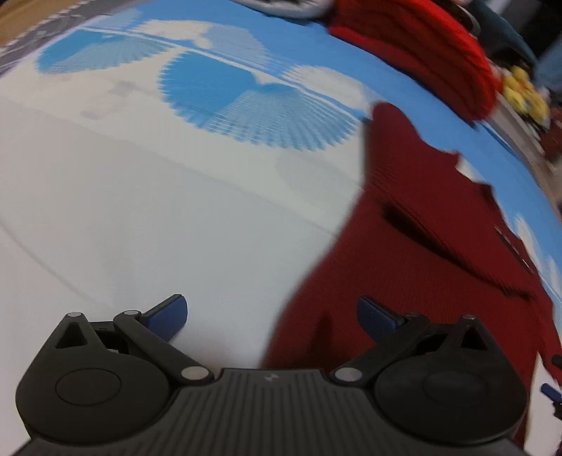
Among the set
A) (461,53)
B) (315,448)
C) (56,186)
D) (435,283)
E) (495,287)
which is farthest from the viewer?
(461,53)

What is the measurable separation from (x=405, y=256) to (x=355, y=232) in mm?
59

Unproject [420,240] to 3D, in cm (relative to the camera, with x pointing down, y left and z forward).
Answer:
(0.6, -15.0, 24.1)

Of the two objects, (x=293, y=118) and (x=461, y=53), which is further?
(x=461, y=53)

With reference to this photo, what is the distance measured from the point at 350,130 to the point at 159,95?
0.246 metres

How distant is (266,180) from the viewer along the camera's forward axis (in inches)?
9.29

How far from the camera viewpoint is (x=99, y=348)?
0.200ft

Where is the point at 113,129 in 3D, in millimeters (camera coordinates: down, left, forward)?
(-106, 163, 210)

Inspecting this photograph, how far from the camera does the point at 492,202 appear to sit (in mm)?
361

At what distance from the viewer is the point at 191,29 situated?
1.144 ft

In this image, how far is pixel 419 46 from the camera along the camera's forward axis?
0.477 meters

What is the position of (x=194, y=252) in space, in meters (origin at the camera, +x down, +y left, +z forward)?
(0.013, 0.060, 0.186)

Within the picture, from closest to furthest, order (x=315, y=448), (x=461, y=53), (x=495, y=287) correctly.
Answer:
1. (x=315, y=448)
2. (x=495, y=287)
3. (x=461, y=53)

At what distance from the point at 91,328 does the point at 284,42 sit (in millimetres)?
541

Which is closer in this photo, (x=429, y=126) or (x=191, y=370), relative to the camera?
(x=191, y=370)

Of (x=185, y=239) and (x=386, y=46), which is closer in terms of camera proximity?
(x=185, y=239)

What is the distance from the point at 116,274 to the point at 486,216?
1.621 feet

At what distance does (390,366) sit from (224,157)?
8.65 inches

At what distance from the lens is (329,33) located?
1.759 ft

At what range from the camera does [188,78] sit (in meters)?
0.275

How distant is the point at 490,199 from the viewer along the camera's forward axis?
0.363 metres

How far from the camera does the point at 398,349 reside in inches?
2.77
